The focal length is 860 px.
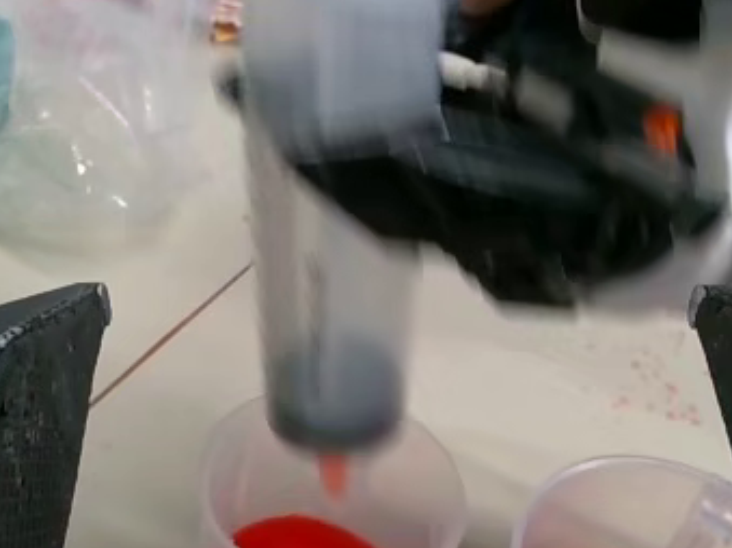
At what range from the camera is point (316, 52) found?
0.489ft

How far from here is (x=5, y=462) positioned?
7.2cm

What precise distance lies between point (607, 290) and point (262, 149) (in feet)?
0.276

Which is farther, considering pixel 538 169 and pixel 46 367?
pixel 538 169

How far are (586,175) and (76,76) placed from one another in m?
0.393

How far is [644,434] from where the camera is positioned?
40.7 centimetres

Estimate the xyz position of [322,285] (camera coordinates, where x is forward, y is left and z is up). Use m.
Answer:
(0.181, 0.009, -0.002)

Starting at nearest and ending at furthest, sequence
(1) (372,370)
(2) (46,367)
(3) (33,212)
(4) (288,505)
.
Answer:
(2) (46,367) < (1) (372,370) < (4) (288,505) < (3) (33,212)

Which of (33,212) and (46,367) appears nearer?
(46,367)

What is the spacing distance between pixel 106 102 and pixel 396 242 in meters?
0.376

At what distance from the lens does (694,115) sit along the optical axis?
0.205m

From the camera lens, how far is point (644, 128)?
19.6 centimetres

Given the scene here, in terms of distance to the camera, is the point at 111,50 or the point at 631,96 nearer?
the point at 631,96

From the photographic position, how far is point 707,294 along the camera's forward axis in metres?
0.100

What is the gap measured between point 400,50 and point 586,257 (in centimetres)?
6.1

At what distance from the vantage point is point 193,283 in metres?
0.427

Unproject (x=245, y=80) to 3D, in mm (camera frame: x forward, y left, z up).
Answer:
(162, 23, 37)

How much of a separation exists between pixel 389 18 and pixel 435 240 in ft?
0.136

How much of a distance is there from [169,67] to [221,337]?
0.195 m

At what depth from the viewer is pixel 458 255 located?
167 millimetres

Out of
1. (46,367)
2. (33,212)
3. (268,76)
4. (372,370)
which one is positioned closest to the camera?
(46,367)

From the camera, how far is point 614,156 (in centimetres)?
17.8

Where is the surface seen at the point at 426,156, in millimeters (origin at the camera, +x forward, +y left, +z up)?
(151, -10, 21)
